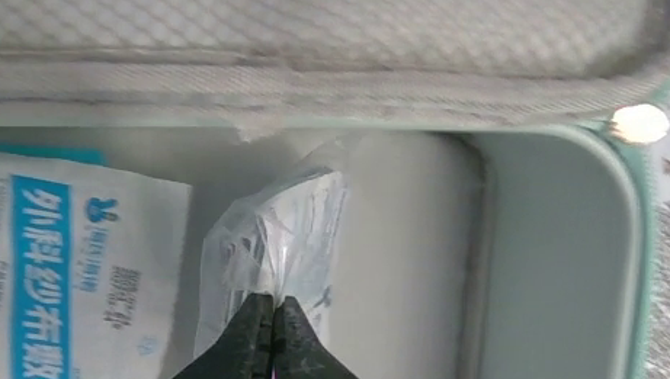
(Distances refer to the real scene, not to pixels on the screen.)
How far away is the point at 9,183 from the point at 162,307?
58mm

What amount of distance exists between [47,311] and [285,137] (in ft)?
0.294

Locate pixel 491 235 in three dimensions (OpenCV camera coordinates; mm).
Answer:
(57, 17, 233)

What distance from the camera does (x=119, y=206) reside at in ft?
0.591

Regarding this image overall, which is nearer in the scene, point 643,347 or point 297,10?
point 297,10

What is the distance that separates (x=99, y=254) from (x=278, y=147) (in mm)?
65

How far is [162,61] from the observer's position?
11.8 cm

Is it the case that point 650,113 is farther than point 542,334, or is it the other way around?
point 542,334

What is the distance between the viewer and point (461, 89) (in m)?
0.131

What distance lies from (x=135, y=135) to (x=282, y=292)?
0.066 m

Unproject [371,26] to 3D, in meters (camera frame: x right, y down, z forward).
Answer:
(0.007, -0.033, 0.130)

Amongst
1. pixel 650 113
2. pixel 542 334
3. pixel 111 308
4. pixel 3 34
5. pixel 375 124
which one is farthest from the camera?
pixel 542 334

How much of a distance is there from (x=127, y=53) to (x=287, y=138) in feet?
0.288

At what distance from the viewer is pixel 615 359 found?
0.564ft

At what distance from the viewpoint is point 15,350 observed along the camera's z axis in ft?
0.561

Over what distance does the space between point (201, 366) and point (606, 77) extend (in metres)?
0.105

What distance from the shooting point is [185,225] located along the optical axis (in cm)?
19.1

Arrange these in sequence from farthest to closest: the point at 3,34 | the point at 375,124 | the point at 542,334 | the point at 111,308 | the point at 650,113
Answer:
the point at 542,334 → the point at 111,308 → the point at 650,113 → the point at 375,124 → the point at 3,34

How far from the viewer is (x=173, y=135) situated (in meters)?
0.186

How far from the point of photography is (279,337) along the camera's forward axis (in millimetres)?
110

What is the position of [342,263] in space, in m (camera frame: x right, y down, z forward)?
(0.002, 0.027, 0.224)

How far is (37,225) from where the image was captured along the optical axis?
0.173 metres
